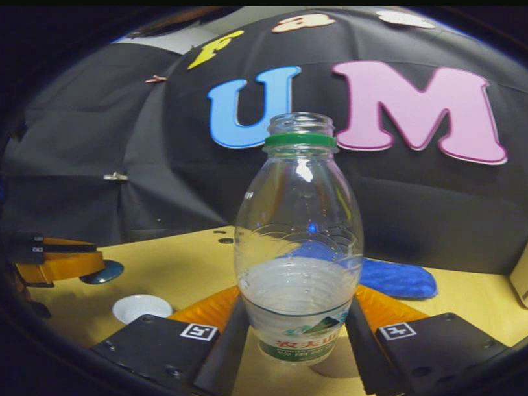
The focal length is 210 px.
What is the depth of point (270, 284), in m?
0.095
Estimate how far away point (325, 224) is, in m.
0.090
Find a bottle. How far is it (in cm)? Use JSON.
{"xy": [300, 236], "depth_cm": 9.0}
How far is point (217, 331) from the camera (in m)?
0.080
